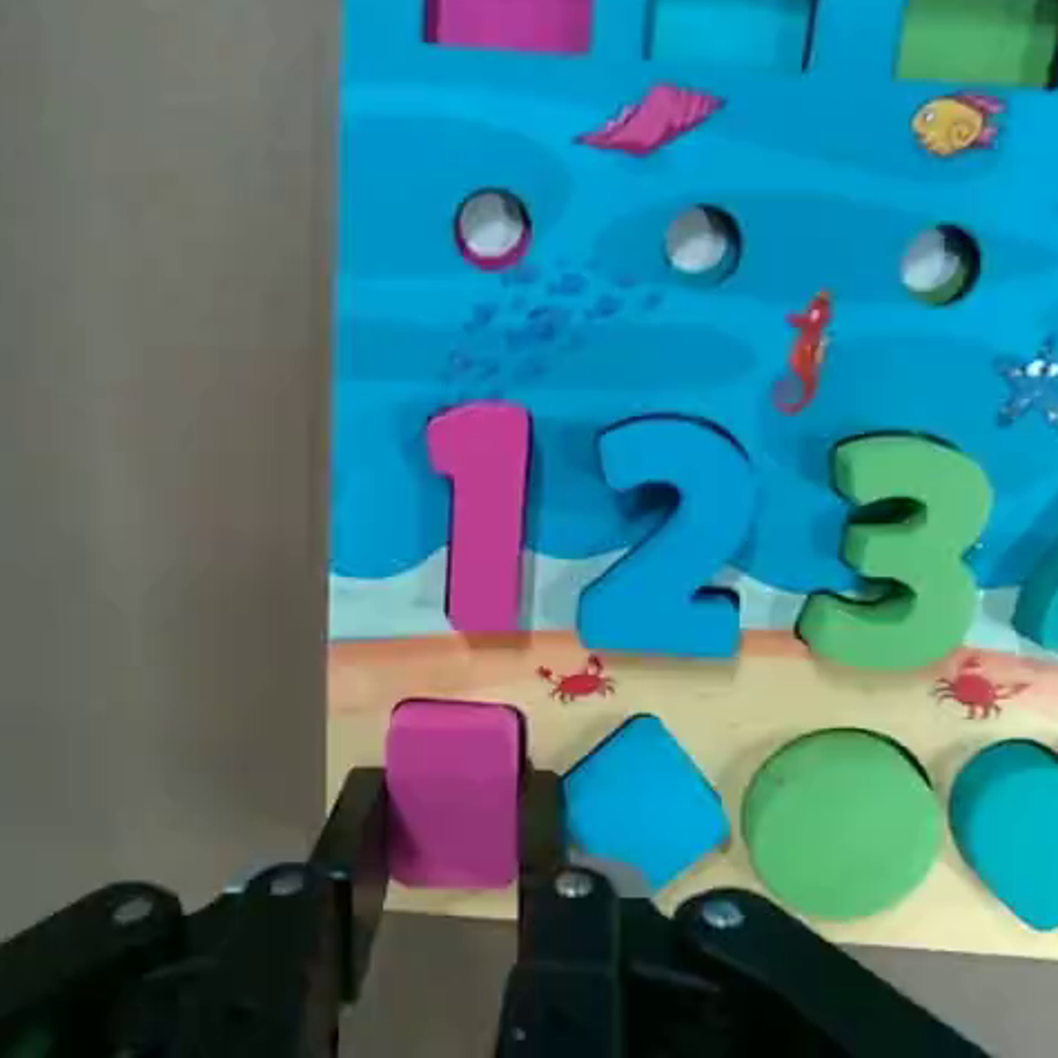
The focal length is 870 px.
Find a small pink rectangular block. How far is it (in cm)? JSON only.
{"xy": [451, 751], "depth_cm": 14.2}
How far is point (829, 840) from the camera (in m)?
0.15
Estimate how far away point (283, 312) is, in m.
0.14
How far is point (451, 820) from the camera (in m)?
0.14
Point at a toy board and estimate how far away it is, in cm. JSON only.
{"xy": [774, 328], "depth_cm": 13.1}
